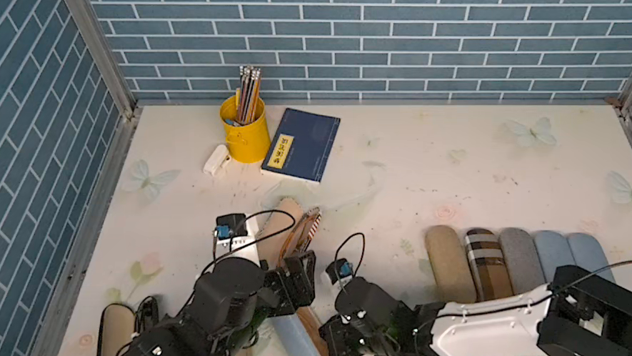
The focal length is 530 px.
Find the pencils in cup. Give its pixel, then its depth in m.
(249, 74), 1.043 m
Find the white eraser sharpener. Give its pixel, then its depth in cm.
(218, 159), 108.5 cm
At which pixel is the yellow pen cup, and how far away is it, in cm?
(246, 144), 106.4 cm
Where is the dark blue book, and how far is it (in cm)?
(301, 143), 114.3 cm
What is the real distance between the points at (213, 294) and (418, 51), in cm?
76.6
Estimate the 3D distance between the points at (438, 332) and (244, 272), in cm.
24.5
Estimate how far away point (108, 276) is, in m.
0.957
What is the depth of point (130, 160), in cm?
113.0
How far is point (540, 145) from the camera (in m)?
1.165
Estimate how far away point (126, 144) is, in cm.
117.8
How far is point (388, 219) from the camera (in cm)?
103.4
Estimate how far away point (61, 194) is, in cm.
100.8
